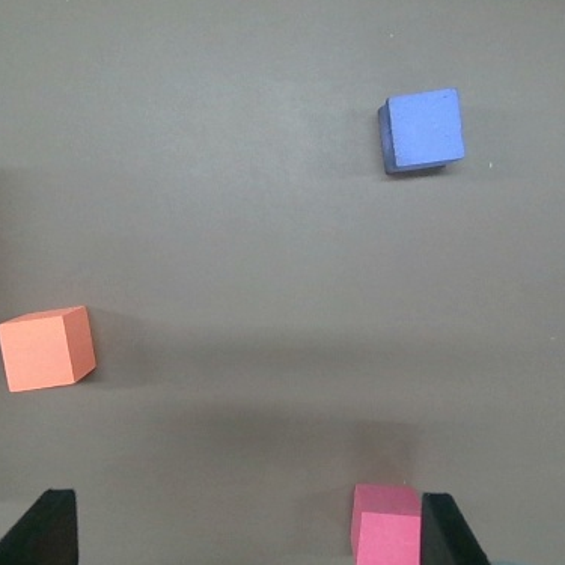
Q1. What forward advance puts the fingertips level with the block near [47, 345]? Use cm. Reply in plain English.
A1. For the fingertips to be even with the block near [47, 345], the arm must advance 34.6 centimeters.

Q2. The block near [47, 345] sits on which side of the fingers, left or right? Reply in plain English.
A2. In this image, the block near [47, 345] sits on the gripper's left.

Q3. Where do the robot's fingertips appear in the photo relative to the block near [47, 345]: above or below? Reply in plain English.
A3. The robot's fingertips appear below the block near [47, 345] in the photo.

